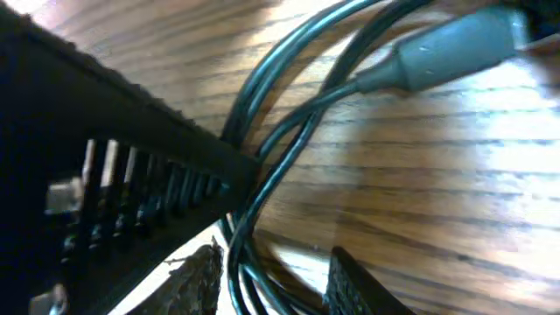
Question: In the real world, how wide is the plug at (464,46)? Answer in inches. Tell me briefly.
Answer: To grasp the plug at (464,46), the gripper must open about 0.6 in.

